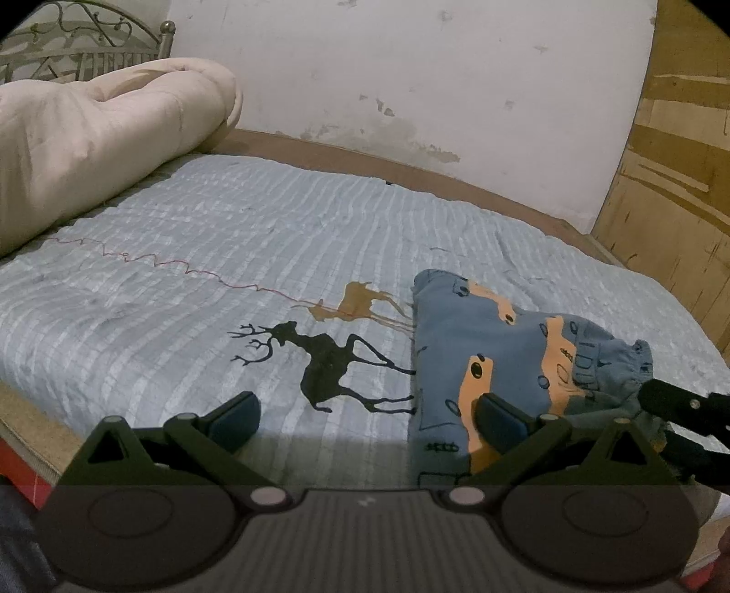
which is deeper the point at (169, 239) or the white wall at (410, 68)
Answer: The white wall at (410, 68).
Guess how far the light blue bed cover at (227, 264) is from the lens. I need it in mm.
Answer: 276 millimetres or so.
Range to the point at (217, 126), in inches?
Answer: Around 28.4 inches.
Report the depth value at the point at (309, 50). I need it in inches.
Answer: Depth: 45.3 inches.
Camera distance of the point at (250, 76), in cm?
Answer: 123.2 centimetres or so.
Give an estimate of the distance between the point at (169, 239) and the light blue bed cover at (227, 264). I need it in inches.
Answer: 3.6 inches
